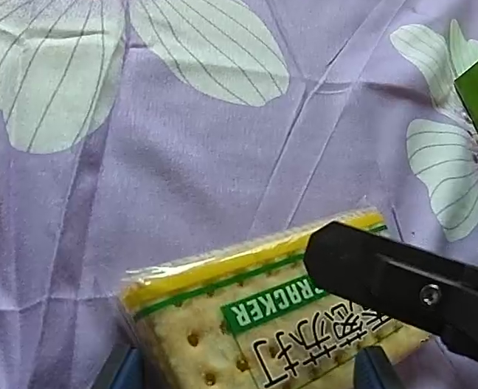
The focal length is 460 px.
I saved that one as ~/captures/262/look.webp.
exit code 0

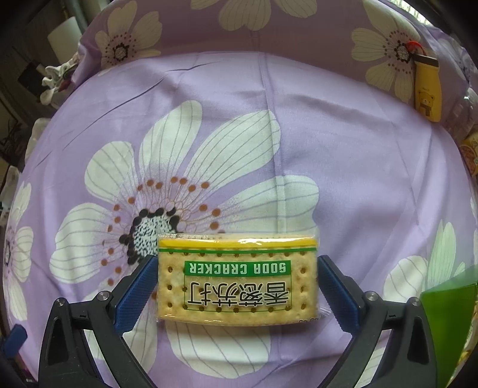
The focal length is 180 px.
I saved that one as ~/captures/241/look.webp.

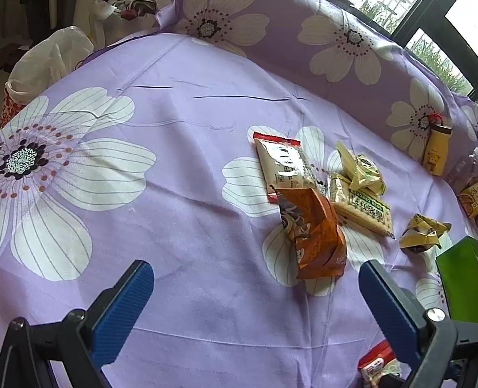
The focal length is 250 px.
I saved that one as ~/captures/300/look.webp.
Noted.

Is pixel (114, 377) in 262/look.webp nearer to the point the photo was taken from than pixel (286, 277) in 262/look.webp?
Yep
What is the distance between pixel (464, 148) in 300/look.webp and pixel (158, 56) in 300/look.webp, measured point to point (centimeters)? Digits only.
82.2
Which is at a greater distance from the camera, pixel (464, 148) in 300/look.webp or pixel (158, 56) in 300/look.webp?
pixel (464, 148) in 300/look.webp
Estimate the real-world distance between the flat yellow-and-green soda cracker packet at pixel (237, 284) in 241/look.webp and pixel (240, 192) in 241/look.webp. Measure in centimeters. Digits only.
6.6
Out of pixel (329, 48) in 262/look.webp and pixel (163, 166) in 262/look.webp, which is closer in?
pixel (163, 166) in 262/look.webp
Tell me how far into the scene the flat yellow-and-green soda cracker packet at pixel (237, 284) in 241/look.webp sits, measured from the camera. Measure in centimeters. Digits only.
9.6
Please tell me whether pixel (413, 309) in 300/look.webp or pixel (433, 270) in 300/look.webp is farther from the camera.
pixel (433, 270) in 300/look.webp
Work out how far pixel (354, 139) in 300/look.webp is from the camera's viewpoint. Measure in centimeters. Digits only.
42.7
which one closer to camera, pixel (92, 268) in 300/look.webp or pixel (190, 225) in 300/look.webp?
pixel (92, 268) in 300/look.webp
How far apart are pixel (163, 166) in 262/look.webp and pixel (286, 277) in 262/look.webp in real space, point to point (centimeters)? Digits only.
5.7
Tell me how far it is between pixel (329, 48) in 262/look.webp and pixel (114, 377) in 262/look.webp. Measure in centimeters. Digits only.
20.2
